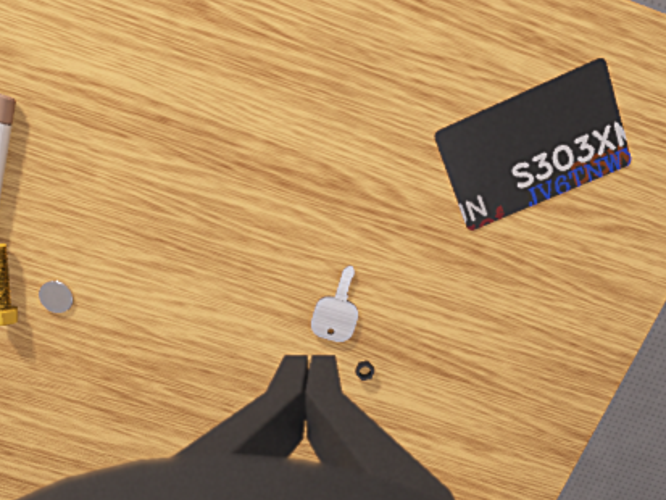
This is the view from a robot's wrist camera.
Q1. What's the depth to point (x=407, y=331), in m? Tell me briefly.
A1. Roughly 0.252 meters from the viewpoint.

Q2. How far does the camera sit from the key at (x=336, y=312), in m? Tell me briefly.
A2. Depth: 0.246 meters.

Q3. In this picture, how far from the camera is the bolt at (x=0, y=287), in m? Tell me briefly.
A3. 0.240 meters.

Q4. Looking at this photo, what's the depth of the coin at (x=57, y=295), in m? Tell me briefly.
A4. About 0.248 meters from the camera.

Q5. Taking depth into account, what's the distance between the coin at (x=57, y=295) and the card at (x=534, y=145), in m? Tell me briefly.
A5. Around 0.262 meters, point to point.

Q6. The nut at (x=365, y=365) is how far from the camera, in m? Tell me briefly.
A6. Estimated at 0.250 meters.

